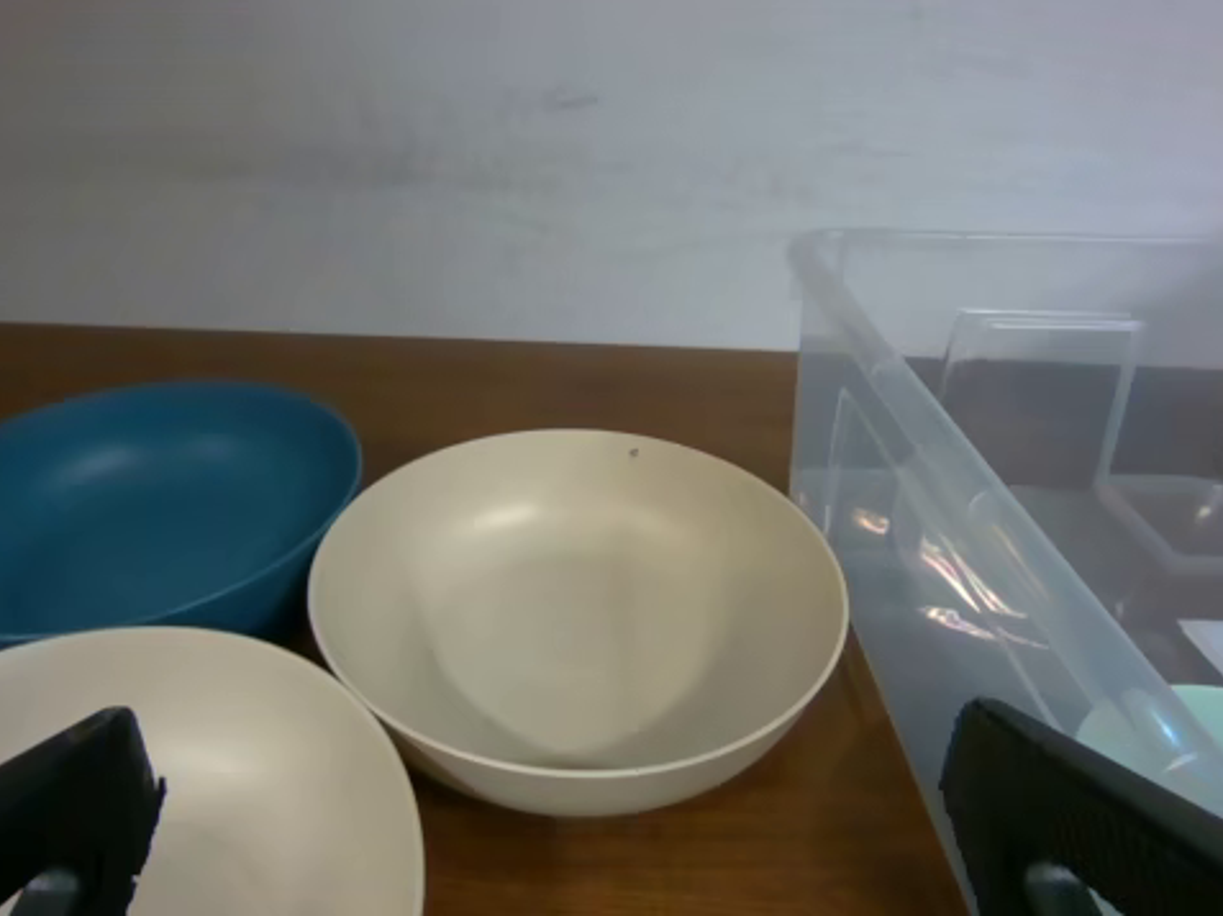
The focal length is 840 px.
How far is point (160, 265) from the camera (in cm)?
62.3
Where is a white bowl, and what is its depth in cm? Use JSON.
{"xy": [583, 591], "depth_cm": 38.0}
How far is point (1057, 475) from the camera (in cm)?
45.8
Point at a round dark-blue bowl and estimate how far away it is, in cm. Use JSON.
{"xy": [137, 506], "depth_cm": 43.0}
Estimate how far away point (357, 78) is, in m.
0.549
